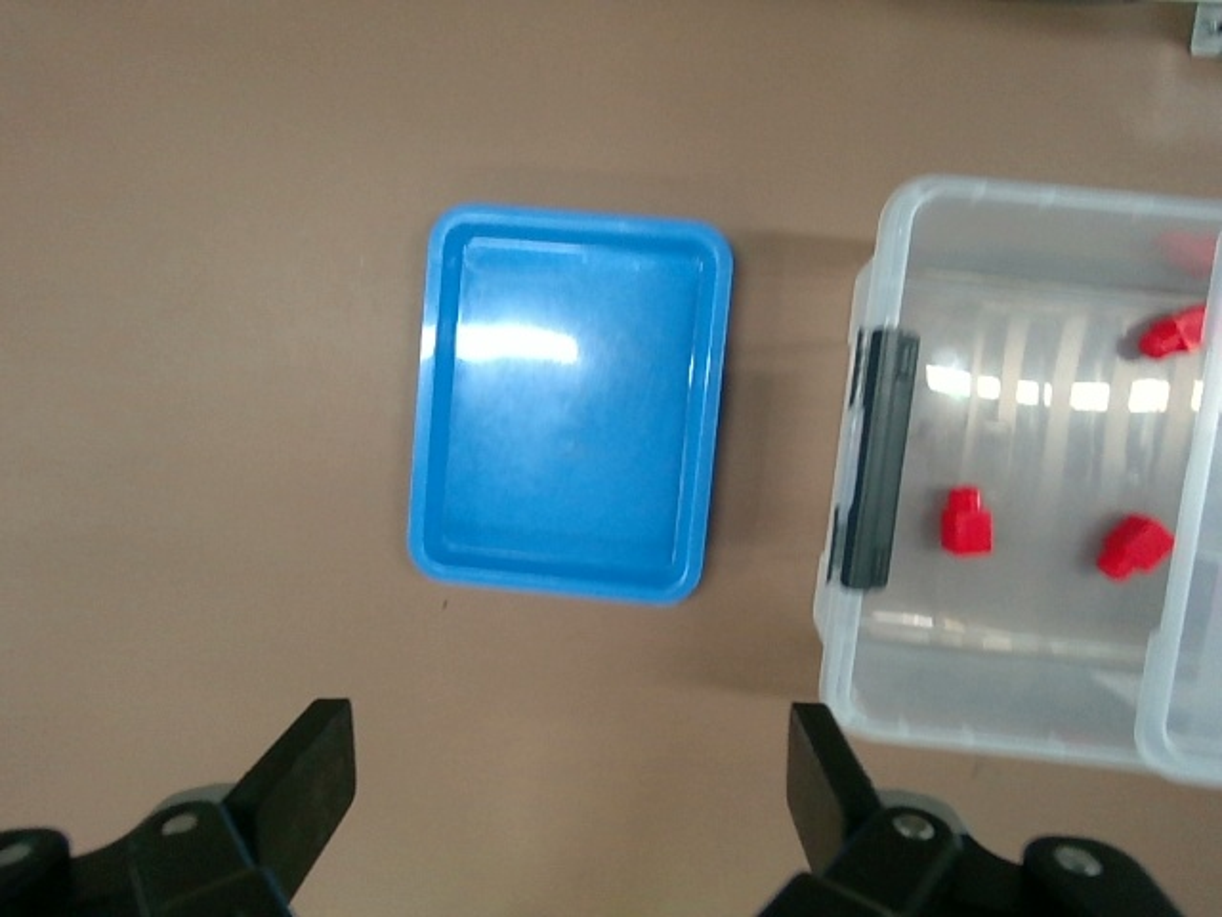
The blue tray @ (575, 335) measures 26 centimetres across.
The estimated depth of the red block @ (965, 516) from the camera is 63 centimetres.
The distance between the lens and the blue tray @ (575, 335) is 67 centimetres.
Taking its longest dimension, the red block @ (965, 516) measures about 6 centimetres.
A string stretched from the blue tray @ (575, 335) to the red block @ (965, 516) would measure 37 centimetres.
